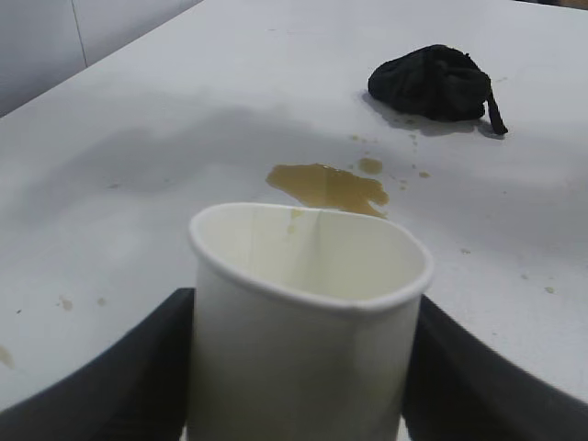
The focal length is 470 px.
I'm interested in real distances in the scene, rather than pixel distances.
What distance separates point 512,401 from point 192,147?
294mm

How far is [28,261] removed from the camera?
0.24 meters

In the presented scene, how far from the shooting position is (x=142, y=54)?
1.513 feet

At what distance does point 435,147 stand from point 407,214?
85 millimetres

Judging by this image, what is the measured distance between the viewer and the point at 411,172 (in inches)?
12.69

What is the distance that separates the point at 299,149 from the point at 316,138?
0.02 m

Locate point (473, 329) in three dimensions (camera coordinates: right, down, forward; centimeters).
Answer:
(8.2, 5.8, 22.3)

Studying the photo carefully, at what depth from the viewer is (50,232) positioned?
261 millimetres

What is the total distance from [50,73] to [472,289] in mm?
395

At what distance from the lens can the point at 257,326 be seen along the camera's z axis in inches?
3.22

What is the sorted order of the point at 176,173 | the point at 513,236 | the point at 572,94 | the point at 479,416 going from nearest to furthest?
the point at 479,416 < the point at 513,236 < the point at 176,173 < the point at 572,94

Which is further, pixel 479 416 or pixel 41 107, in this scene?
pixel 41 107

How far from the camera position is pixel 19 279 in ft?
0.77

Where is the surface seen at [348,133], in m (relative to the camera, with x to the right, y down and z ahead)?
(0.038, -0.055, 0.358)

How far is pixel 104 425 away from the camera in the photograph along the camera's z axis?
63mm

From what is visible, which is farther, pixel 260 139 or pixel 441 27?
pixel 441 27

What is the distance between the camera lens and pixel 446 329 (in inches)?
3.73

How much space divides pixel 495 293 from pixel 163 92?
0.986 ft

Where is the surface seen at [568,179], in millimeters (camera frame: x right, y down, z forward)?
(183, -18, 323)

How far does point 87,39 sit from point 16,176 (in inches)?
8.37

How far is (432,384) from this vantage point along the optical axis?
91mm

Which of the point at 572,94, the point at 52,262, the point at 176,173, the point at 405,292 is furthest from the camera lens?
the point at 572,94

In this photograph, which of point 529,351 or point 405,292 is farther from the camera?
point 529,351
